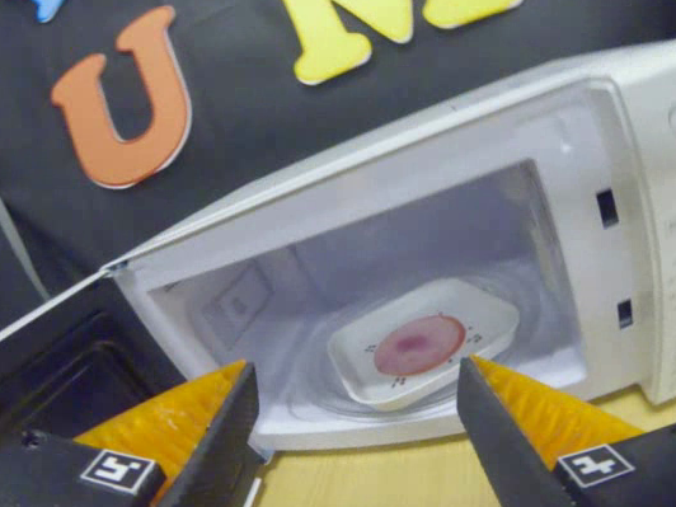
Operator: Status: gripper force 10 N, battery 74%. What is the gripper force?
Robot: The gripper force is 10 N.
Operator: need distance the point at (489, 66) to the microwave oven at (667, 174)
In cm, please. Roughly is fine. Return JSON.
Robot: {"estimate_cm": 40}
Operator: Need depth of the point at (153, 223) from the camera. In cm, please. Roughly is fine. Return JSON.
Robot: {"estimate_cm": 62}
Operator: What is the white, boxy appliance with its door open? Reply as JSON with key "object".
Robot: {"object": "microwave oven"}
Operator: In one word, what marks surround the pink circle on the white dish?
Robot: Dots
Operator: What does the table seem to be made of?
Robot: Light-colored wood
